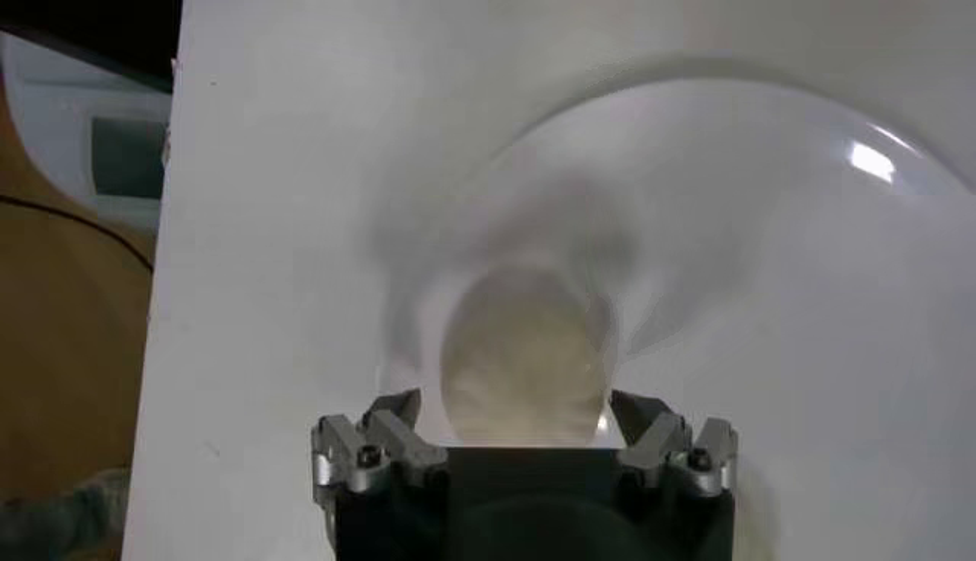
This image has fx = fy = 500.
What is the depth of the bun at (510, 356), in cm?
25.6
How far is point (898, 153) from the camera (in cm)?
22.7
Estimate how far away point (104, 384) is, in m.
1.065
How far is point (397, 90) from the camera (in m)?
0.265
